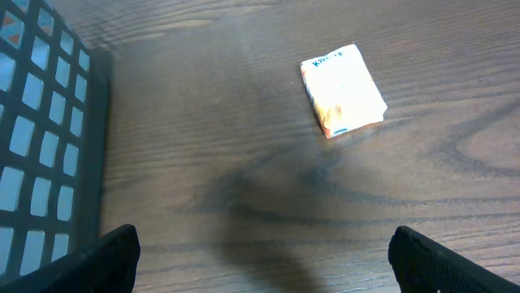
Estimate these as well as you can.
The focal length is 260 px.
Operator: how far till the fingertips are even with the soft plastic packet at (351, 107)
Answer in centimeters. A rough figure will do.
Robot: Estimated 15 cm.
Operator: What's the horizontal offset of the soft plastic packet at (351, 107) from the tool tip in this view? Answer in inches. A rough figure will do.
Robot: It comes to 3 in right.
